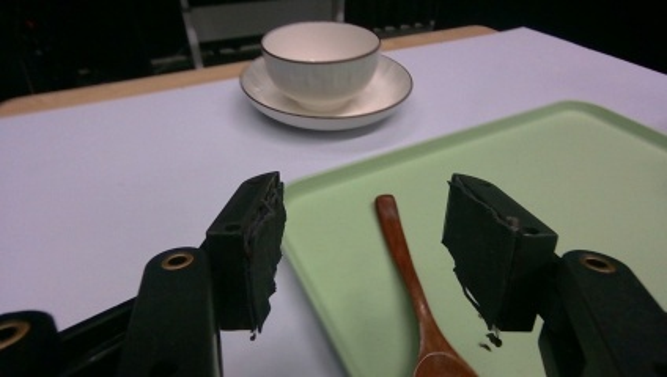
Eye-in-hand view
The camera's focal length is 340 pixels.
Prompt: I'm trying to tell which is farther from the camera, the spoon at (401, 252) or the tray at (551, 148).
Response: tray

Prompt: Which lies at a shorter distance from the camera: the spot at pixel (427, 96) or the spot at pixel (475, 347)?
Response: spot at pixel (475, 347)

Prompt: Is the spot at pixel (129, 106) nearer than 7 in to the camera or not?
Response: no

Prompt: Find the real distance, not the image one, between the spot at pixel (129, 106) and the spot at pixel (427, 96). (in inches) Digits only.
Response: 13.2

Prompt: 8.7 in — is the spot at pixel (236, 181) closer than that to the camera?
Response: no

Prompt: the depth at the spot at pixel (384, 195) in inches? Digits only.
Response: 10.0

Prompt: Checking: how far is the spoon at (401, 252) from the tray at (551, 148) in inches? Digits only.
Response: 8.4

